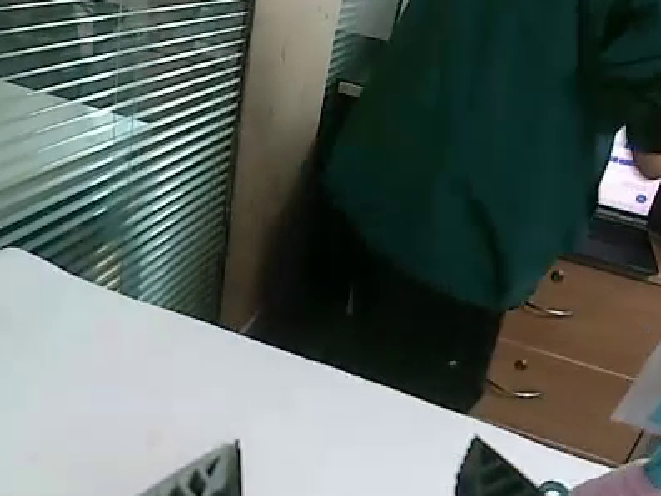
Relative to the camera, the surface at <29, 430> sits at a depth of 1.7 feet.
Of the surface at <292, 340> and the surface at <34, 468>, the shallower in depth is the surface at <34, 468>.
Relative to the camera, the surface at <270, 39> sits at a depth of 4.2 feet.
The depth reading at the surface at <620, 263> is 4.3 feet.
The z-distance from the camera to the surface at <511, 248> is 3.0 feet.
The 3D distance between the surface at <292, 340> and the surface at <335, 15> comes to 2.7 feet.
